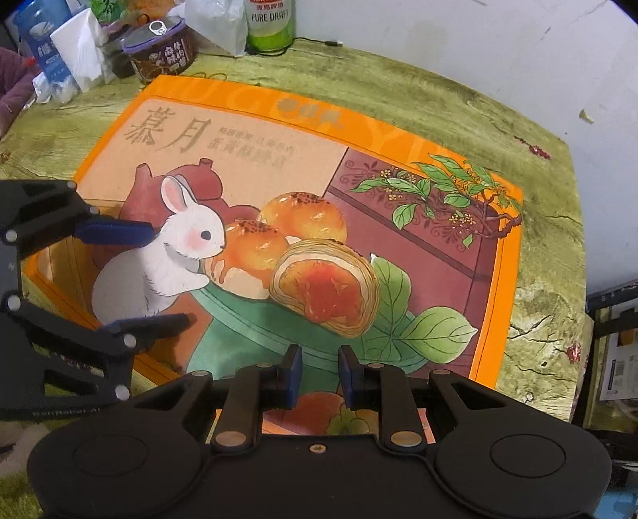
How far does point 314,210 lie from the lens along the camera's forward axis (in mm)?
198

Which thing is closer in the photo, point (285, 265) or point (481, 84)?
point (285, 265)

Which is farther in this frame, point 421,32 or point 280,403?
point 421,32

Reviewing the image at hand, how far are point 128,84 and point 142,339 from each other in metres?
0.457

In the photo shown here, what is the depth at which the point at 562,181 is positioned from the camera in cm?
29.2

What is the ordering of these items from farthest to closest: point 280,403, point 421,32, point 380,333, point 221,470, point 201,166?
point 421,32, point 201,166, point 380,333, point 280,403, point 221,470

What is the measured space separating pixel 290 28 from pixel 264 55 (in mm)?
60

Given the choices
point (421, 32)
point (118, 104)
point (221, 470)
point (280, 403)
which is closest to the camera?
point (221, 470)

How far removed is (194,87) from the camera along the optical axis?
9.10 inches

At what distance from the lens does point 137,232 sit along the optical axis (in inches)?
6.70

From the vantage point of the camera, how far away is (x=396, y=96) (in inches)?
12.40

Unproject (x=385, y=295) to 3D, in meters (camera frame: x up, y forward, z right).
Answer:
(-0.009, 0.180, 0.040)

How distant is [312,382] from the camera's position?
0.531ft

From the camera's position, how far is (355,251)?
189 mm

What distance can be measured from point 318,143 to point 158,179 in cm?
12.9

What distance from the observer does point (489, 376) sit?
0.534 feet

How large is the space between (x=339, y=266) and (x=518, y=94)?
1.311ft

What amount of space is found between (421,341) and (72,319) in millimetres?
244

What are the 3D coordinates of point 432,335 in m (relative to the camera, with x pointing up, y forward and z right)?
(-0.033, 0.172, 0.069)

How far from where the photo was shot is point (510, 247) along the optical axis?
0.629ft

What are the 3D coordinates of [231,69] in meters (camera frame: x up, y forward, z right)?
(0.295, 0.329, -0.123)

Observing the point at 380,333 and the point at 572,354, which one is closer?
the point at 380,333

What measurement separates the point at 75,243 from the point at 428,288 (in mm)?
269
